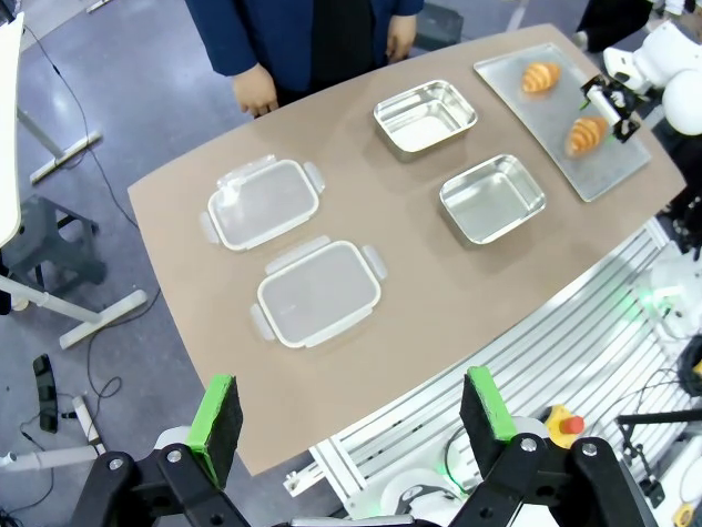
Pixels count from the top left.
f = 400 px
From the camera's viewpoint, is the surface at 114,382 closer in than the surface at 46,130? yes
Going by depth from the camera, is the surface at 425,128 the nearer one relative to the surface at 114,315? yes
For this photo, is the surface at 68,68 or the surface at 450,155 closer to the camera? the surface at 450,155
The surface at 124,78: less than 1 meter from camera? no
